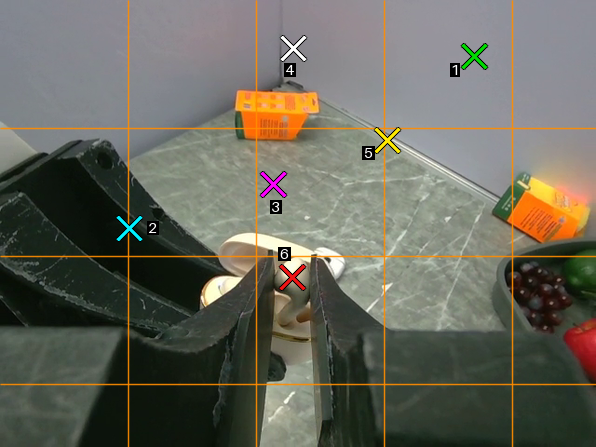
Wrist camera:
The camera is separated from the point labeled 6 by 13.8 cm.
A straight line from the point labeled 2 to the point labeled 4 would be 81.4 cm long.
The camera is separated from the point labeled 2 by 15.8 cm.
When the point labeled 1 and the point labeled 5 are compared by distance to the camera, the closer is the point labeled 1.
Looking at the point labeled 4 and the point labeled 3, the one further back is the point labeled 4.
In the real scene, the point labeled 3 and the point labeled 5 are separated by 28.3 cm, point to point.
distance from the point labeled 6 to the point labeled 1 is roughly 62.6 cm
